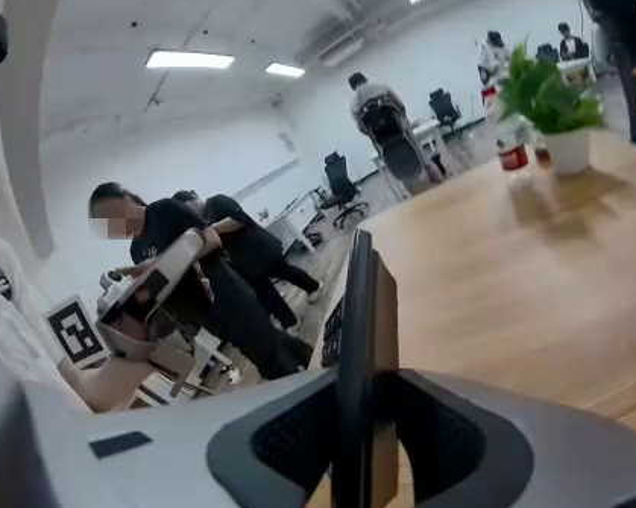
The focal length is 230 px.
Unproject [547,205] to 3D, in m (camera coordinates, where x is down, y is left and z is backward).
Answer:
(-0.094, -0.410, -0.284)

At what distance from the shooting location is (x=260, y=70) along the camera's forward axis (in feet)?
13.60

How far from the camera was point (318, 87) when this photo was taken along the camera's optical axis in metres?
5.21

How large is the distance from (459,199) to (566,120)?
316 mm

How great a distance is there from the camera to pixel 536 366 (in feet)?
0.49

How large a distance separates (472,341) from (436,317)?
0.238 ft

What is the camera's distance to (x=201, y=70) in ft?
10.08

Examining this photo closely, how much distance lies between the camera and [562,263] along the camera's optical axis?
0.652ft

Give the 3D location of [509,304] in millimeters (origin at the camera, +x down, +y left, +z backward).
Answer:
(65, -239, -224)

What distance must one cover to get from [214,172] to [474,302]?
4299mm

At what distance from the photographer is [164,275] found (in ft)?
0.71

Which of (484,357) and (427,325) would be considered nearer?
(484,357)

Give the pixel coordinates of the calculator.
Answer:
(357,373)

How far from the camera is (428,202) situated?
2.032 ft

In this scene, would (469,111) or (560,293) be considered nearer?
(560,293)

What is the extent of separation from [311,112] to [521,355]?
6.68 metres

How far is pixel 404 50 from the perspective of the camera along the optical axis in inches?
158.41

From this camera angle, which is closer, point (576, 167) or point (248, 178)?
point (576, 167)
